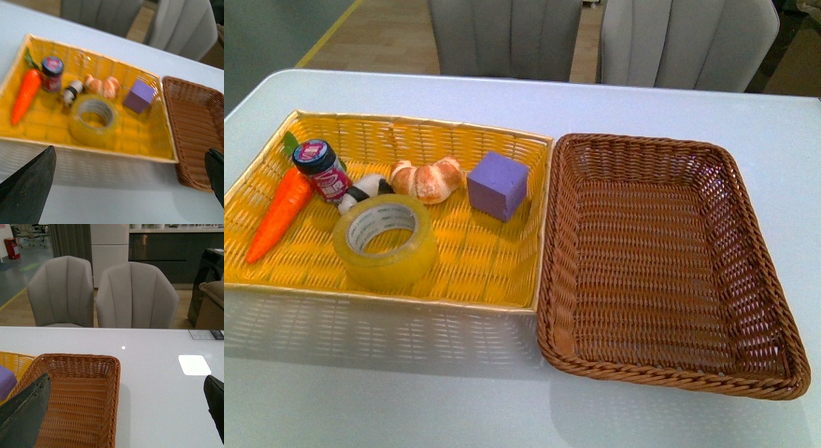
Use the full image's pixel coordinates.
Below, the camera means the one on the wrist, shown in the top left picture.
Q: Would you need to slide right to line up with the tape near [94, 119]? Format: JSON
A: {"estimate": false}
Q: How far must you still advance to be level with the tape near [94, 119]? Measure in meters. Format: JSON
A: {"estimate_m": 0.314}
